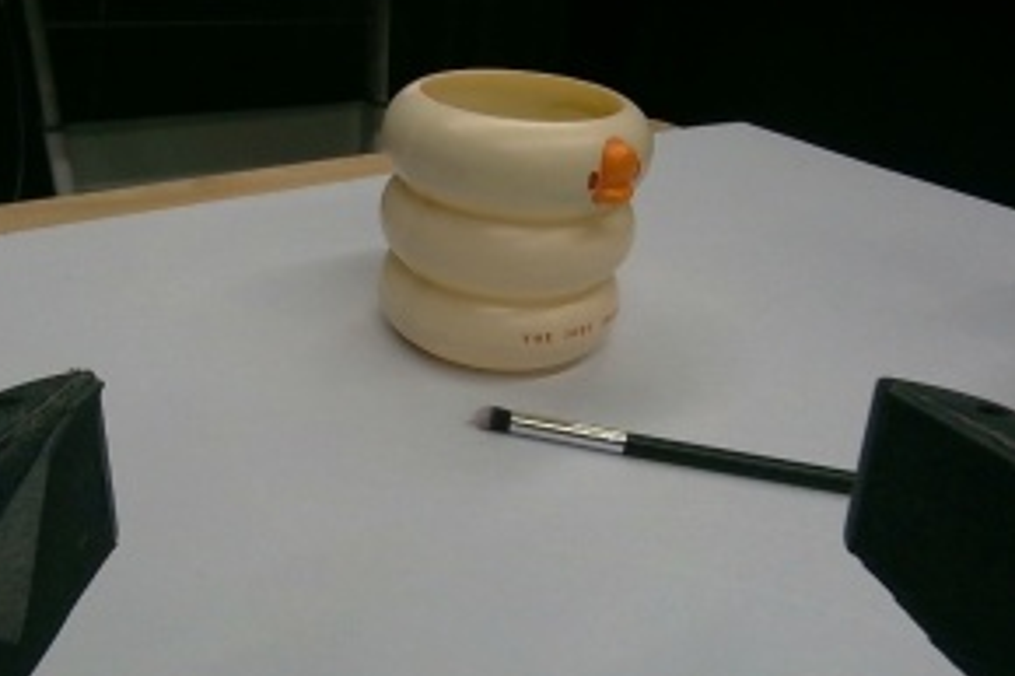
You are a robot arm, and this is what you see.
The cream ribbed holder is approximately 3.7 inches in width.
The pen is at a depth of 10.8 inches.
